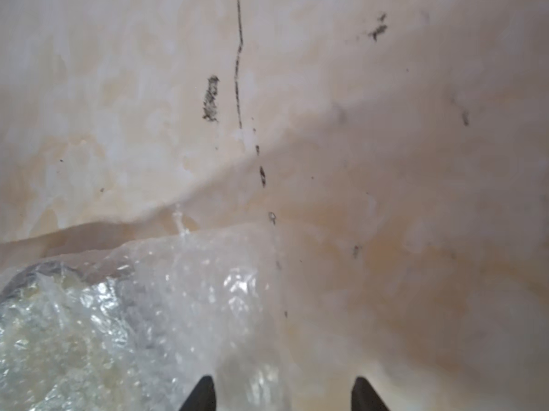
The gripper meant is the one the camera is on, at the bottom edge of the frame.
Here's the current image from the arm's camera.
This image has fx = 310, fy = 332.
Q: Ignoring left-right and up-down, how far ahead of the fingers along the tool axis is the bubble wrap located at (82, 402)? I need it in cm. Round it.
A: ~5 centimetres
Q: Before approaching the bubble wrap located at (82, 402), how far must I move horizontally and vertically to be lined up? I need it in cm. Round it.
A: 11 centimetres left, then 8 centimetres down
